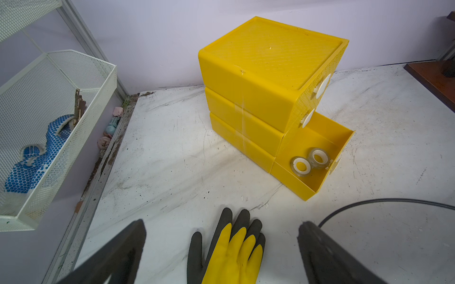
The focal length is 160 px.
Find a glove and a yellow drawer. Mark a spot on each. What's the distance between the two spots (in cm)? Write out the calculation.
Glove: at (231, 265), depth ≈ 27.8 cm
Yellow drawer: at (266, 66), depth ≈ 26.1 cm
Gap in the image plane ≈ 32.2 cm
Depth gap = 27.8 − 26.1 = 1.7 cm
Total distance = √(gap in the image plane² + depth gap²) = √(32.2² + 1.7²) = 32.2 cm
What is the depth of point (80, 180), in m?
0.450
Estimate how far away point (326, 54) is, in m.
0.266
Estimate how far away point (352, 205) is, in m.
0.337
